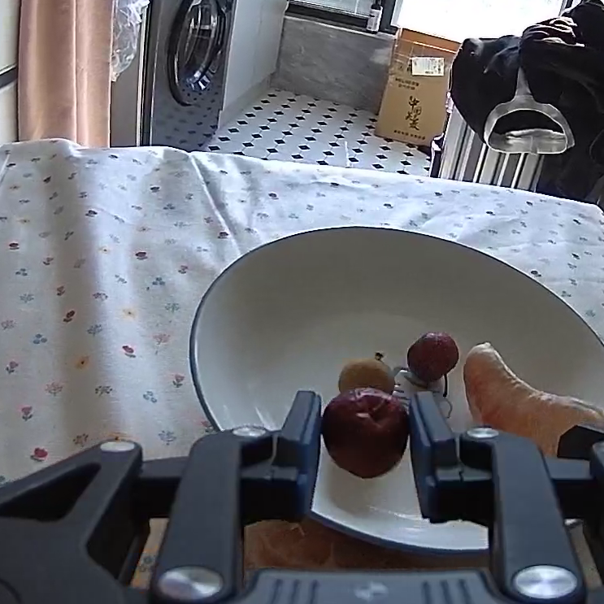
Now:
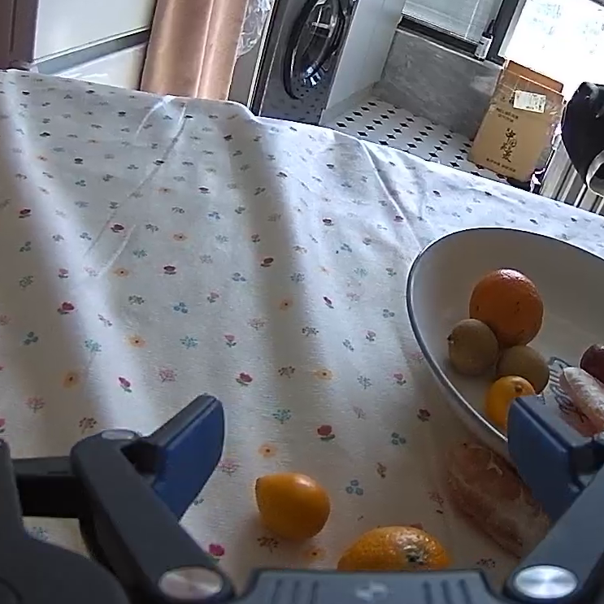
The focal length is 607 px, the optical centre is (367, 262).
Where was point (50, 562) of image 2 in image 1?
on the gripper
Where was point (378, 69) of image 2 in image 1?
[272, 59]
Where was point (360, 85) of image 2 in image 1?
[256, 79]
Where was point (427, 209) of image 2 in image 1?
[258, 217]
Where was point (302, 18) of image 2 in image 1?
[179, 23]
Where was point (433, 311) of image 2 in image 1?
[236, 341]
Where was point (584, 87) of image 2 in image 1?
[468, 43]
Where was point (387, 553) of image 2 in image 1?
out of view
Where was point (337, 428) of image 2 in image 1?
hidden
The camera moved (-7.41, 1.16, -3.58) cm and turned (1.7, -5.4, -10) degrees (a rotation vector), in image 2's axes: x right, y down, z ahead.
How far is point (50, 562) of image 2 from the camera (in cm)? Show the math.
Same point in image 1: it moves with the camera, so can't triangulate
Depth by eye ≈ 5.7 cm
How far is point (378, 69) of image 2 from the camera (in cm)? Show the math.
Same point in image 1: (272, 59)
Lens distortion: too large to triangulate
Depth by eye ≈ 272.3 cm
